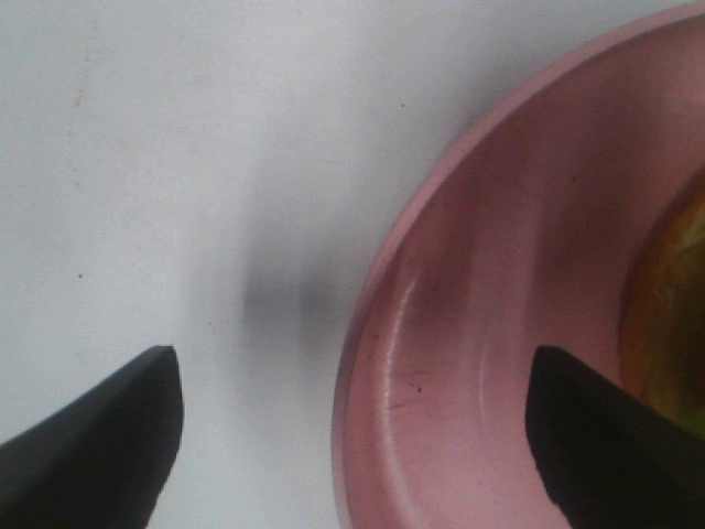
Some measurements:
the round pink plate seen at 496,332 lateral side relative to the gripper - Right
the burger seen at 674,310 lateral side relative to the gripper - Right
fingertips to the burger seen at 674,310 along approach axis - 1.1 inches
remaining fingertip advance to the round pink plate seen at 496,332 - 1.4 inches
